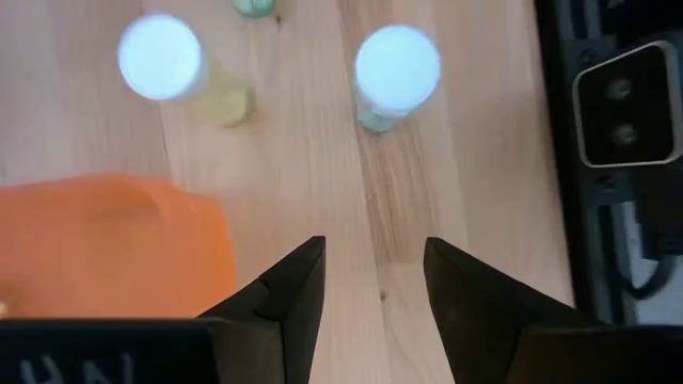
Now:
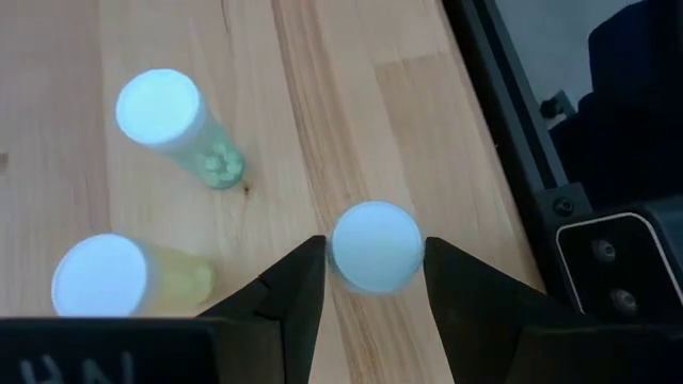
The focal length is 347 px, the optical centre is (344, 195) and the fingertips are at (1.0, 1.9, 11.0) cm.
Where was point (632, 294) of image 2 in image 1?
[633, 129]
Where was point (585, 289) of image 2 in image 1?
[592, 127]
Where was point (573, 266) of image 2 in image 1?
[585, 107]
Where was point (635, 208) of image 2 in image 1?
[665, 35]
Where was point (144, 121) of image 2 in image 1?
out of view
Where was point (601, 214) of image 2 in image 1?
[624, 50]
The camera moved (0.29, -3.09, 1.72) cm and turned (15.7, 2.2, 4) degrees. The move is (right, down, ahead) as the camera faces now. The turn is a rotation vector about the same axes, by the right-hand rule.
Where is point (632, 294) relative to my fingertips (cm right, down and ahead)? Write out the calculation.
In image 1: (633, 129)
Lens distortion: small
Corrected for the turn = (633, 129) rotated by (-15.7, -2.2, -4) degrees = (604, 207)
Shift in y = 207 - 294 = -87 px
Pixels from centre = 207 - 195 = 12 px
Depth = (focal length * move down - pixels from centre * move ahead) / shift = (347 * (-3.09) - 12 * 1.72) / (-87) = (-1072.23 - 20.64) / (-87) = -1092.87 / (-87) = 12.6 cm
Right of the camera = (x - centre x) * depth / focal length = (632 - 344) * 12.6 / 347 = 10.5 cm
Down from the camera = (y - centre y) * depth / focal length = (294 - 195) * 12.6 / 347 = 3.6 cm
Offset = (right, down, depth) - fingertips = (10.5, 3.6, 12.6) - (1.0, 1.9, 11.0) = (9.5, 1.7, 1.6) cm
Between the fingers? no
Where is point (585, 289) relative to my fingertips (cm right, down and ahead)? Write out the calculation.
In image 1: (592, 127)
Lens distortion: small
Corrected for the turn = (592, 127) rotated by (-15.7, -2.2, -4) degrees = (566, 208)
Shift in y = 208 - 289 = -81 px
Pixels from centre = 208 - 195 = 13 px
Depth = (focal length * move down - pixels from centre * move ahead) / shift = (347 * (-3.09) - 13 * 1.72) / (-81) = (-1072.23 - 22.36) / (-81) = -1094.59 / (-81) = 13.5 cm
Right of the camera = (x - centre x) * depth / focal length = (585 - 344) * 13.5 / 347 = 9.4 cm
Down from the camera = (y - centre y) * depth / focal length = (289 - 195) * 13.5 / 347 = 3.7 cm
Offset = (right, down, depth) - fingertips = (9.4, 3.7, 13.5) - (1.0, 1.9, 11.0) = (8.4, 1.8, 2.5) cm
Between the fingers? no
